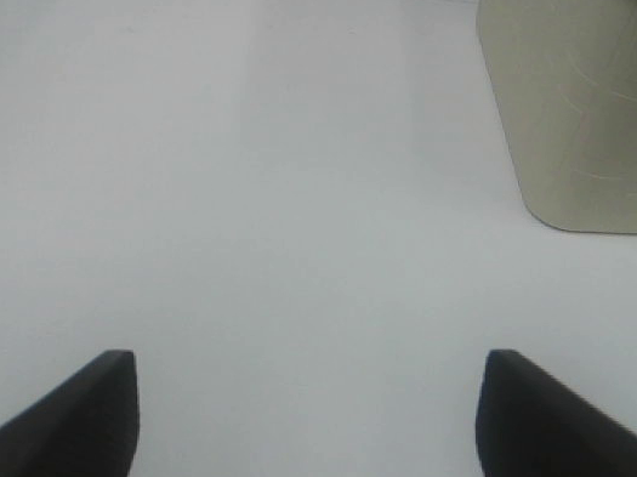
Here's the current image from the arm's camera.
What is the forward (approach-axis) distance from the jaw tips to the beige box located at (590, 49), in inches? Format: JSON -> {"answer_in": 8.7}
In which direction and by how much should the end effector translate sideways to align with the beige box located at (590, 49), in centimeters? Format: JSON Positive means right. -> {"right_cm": 14.8}
